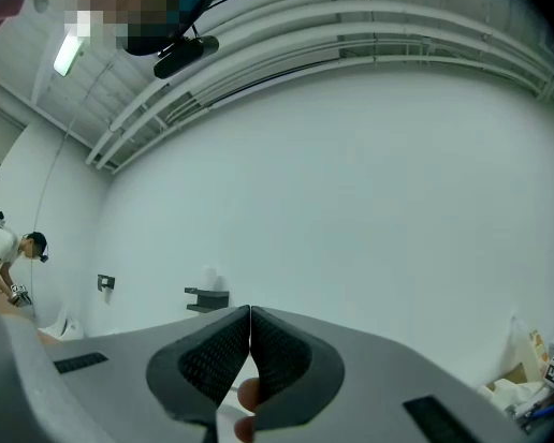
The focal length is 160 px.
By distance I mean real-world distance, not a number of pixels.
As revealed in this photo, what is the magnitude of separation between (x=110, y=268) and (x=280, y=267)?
152.1 cm

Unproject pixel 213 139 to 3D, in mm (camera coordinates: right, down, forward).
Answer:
(-455, -609, 1070)

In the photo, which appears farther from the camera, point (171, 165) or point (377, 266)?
point (171, 165)

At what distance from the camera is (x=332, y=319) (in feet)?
1.56

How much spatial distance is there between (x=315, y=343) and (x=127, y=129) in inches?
89.07

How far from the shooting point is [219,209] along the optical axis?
789 mm

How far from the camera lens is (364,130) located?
725 mm

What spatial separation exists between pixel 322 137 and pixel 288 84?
75.5 cm

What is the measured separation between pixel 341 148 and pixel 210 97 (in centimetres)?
120.5

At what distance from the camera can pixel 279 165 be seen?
784mm

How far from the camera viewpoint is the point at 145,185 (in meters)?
1.19

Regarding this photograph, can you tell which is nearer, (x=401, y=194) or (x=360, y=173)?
(x=401, y=194)

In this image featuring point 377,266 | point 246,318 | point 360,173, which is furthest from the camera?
point 360,173

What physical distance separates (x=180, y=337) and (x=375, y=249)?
1.988 feet

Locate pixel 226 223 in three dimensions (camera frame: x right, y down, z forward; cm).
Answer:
(-24.1, 0.9, 74.4)

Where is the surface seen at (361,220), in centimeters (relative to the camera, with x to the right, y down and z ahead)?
(31.0, -0.5, 57.6)

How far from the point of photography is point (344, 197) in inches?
24.75

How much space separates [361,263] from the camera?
1.710 feet

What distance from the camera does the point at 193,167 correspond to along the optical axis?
3.308ft

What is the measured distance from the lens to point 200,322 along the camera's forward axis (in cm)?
7.5

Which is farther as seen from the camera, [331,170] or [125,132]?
[125,132]

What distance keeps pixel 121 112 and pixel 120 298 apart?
1.72m

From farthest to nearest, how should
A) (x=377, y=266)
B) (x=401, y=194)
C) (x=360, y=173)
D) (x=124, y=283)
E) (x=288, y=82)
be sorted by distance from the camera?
(x=288, y=82) → (x=124, y=283) → (x=360, y=173) → (x=401, y=194) → (x=377, y=266)
